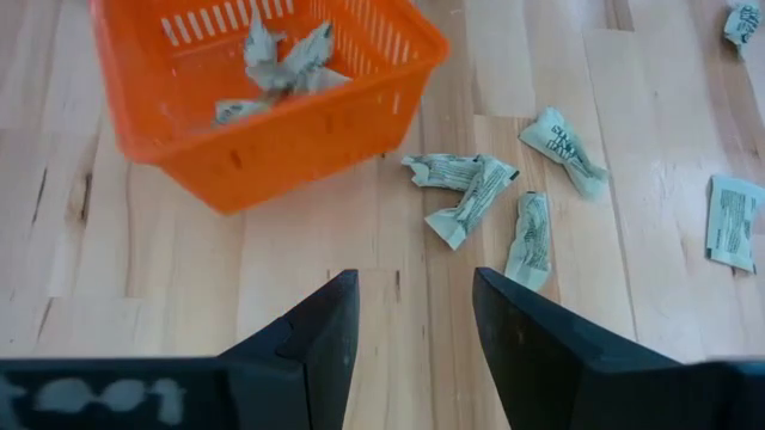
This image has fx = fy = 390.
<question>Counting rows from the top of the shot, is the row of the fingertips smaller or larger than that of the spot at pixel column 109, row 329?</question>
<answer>The row number is smaller for the fingertips.</answer>
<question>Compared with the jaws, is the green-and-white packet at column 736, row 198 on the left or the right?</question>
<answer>right</answer>
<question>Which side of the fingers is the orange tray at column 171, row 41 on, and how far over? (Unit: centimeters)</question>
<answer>Probably 13.2cm left.</answer>
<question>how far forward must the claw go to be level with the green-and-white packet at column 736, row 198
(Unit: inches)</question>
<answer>5.8in in the pointing direction.</answer>
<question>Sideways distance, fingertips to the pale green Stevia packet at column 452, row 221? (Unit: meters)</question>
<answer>I'd say 0.026m right.</answer>
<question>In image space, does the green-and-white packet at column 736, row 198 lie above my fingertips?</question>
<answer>Yes.</answer>
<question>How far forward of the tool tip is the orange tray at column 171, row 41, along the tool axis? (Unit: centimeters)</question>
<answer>14.1cm or so.</answer>
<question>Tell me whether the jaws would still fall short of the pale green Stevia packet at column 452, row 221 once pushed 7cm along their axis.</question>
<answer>Yes.</answer>
